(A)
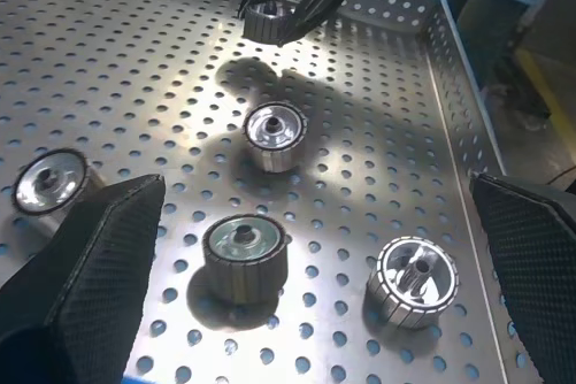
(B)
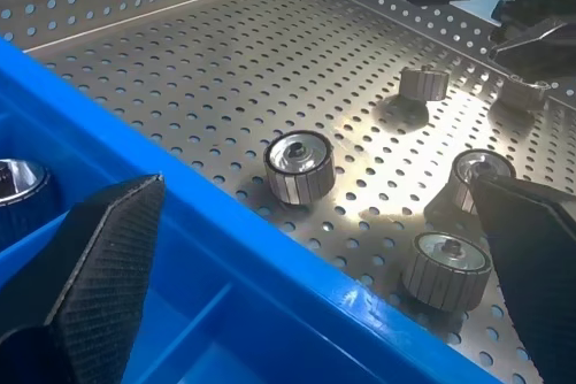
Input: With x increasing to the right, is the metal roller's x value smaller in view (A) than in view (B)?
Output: no
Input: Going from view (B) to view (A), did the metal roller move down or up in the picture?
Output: down
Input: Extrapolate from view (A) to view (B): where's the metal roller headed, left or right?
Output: left
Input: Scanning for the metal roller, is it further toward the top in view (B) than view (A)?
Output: yes
